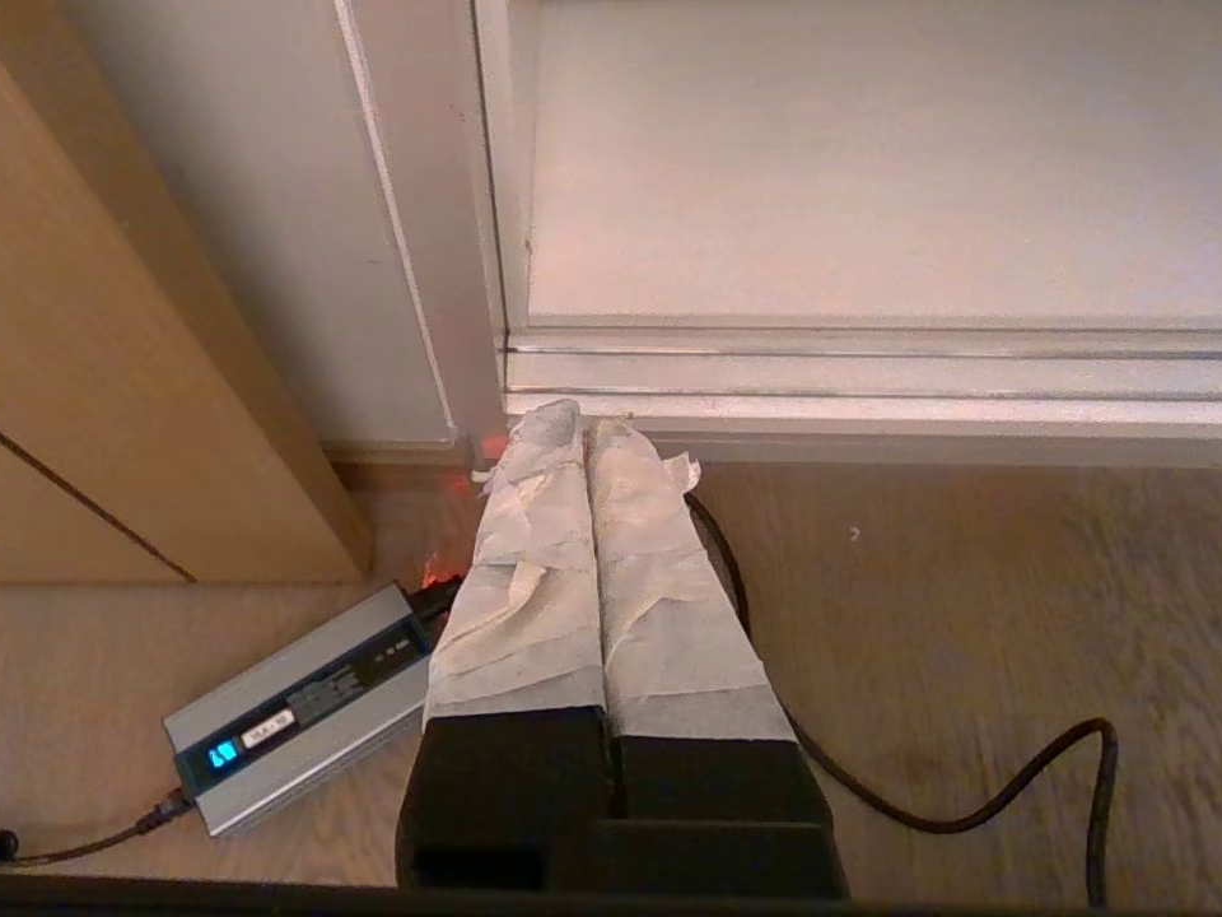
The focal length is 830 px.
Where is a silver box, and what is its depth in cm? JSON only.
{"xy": [306, 706], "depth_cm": 59.6}
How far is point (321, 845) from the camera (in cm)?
59.9
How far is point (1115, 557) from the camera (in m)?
0.680
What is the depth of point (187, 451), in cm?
45.2
